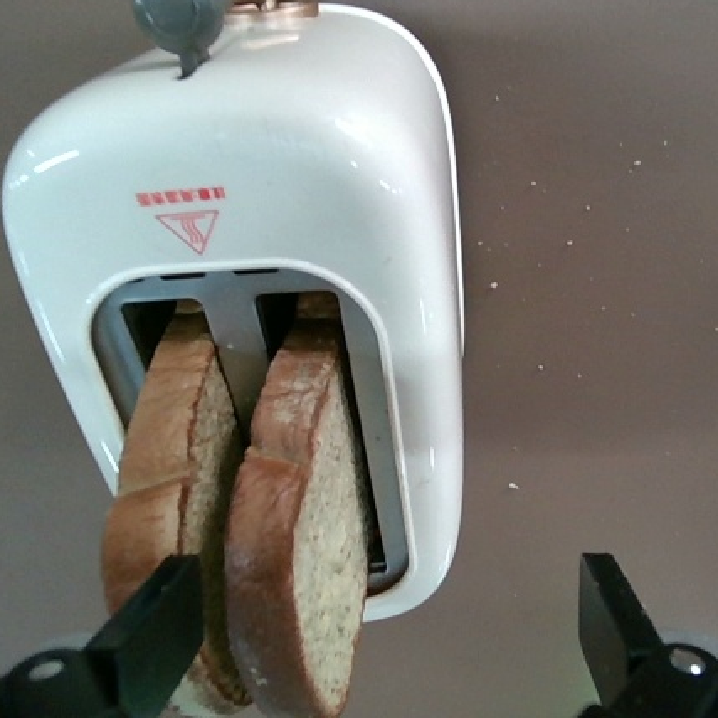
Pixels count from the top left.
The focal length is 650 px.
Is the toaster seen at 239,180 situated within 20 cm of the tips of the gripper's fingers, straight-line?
yes
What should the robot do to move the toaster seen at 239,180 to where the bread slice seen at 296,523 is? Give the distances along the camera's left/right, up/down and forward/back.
right by 1.6 cm, then down by 8.8 cm, then back by 0.6 cm
